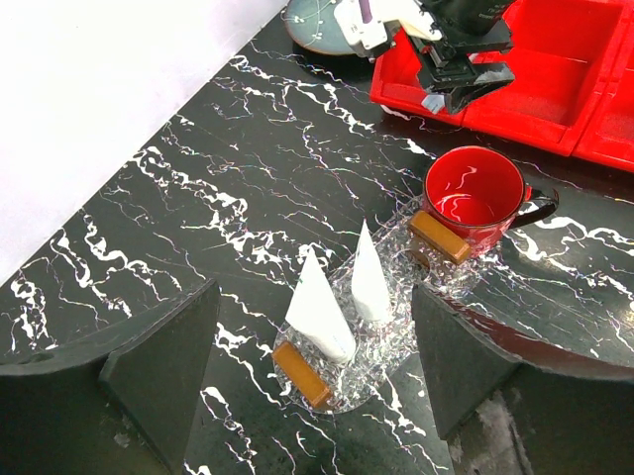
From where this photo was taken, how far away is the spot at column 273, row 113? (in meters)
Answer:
Approx. 0.554 m.
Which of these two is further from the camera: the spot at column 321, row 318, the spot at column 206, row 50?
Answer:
The spot at column 206, row 50.
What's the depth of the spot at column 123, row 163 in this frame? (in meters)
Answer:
Approx. 0.567 m.
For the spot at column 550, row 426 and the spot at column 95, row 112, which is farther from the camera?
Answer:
The spot at column 95, row 112.
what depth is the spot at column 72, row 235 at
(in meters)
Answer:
Approx. 0.529 m.
